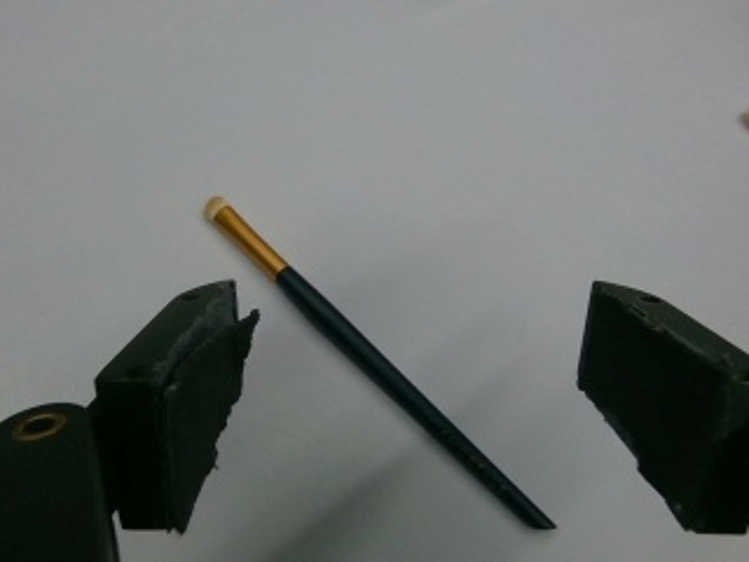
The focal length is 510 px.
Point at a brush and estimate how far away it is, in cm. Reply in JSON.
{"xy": [303, 296], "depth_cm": 16.9}
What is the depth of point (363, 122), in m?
0.22
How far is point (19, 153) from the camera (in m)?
0.20
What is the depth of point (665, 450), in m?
0.08
